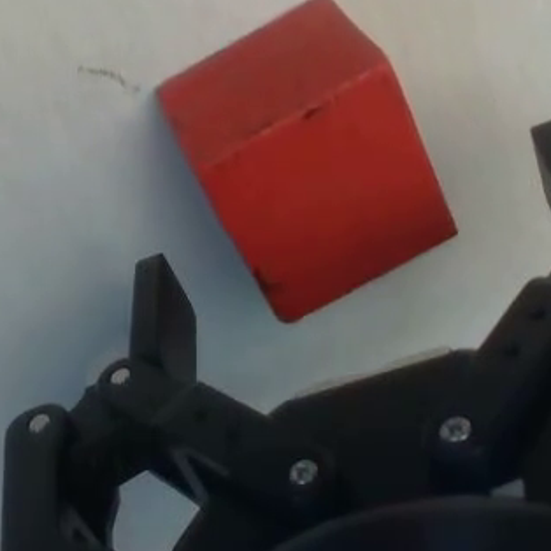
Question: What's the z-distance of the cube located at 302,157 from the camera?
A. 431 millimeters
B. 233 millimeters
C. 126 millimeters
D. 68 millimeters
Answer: B

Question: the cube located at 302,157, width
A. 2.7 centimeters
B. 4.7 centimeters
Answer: B

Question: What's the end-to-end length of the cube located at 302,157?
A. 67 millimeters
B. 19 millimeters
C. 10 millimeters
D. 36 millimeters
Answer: A

